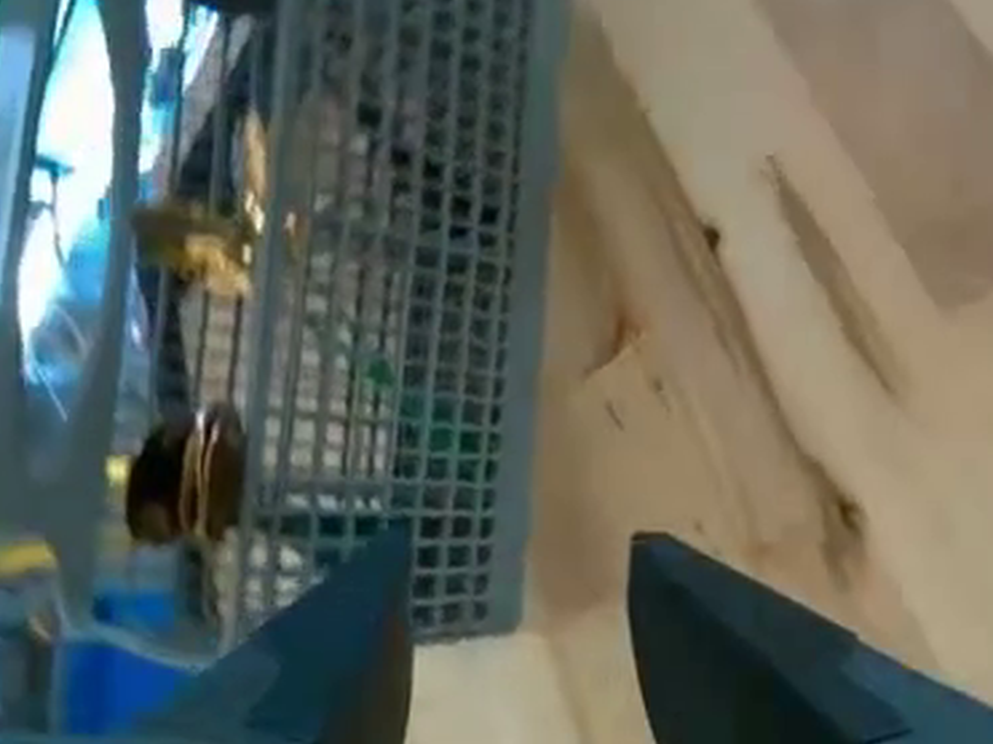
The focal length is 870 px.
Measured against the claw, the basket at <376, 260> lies left.
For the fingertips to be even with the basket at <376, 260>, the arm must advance 22.8 cm.
